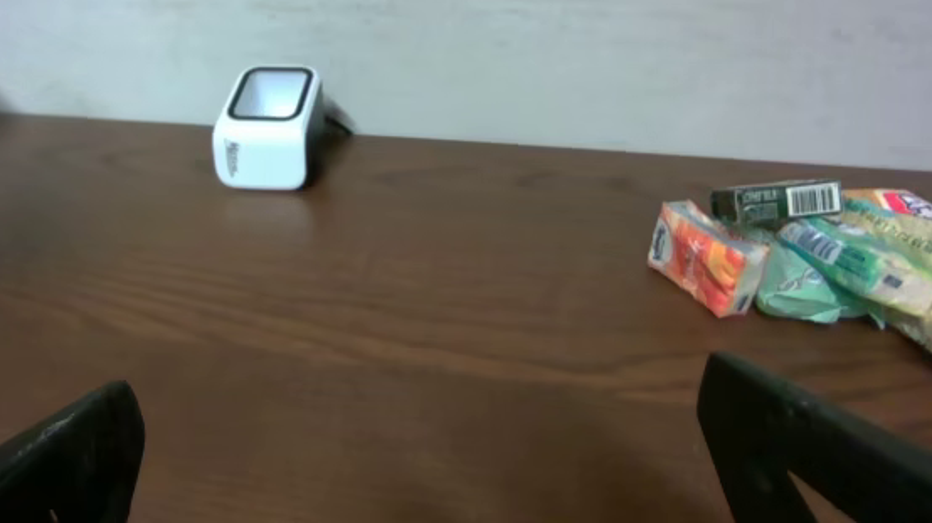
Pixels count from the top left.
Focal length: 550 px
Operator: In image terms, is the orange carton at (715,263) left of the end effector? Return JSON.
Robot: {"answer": false}
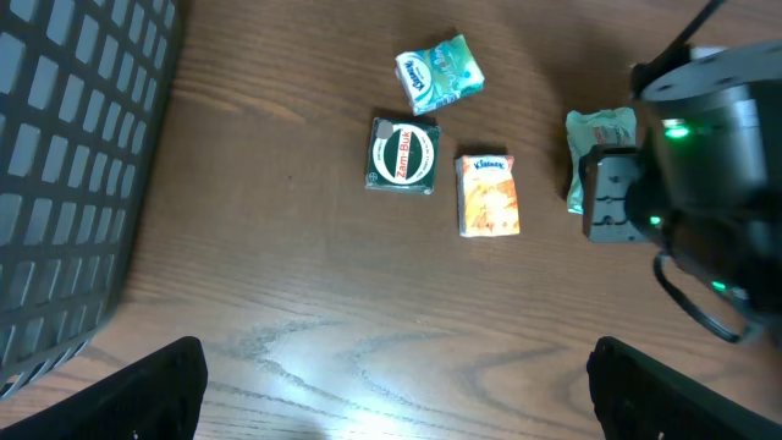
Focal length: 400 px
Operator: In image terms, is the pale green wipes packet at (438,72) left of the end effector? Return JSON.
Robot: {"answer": false}
